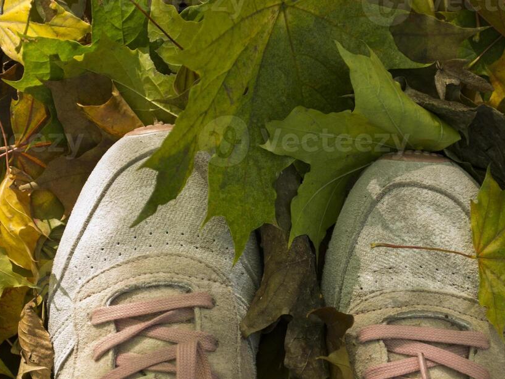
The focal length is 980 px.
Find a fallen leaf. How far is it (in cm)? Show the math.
Pixel: (349, 142)
Opposite edges: (273, 212), (404, 93)
Apparent size = sqrt((404 - 273)^2 + (212 - 93)^2) = 177 px
True size: about 8.8 cm
Distance from the camera = focal length * true size / apparent size = 980 * 8.8 / 177 = 48.7 cm
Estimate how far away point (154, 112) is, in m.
0.535
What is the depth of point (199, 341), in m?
0.507
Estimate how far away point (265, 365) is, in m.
0.547
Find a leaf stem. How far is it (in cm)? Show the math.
Pixel: (421, 248)
Opposite edges: (370, 242), (475, 257)
Apparent size = sqrt((475 - 370)^2 + (257 - 242)^2) = 106 px
True size: about 5.5 cm
Distance from the camera = focal length * true size / apparent size = 980 * 5.5 / 106 = 50.8 cm
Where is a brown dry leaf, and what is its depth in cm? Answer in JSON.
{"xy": [291, 301], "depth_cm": 51.2}
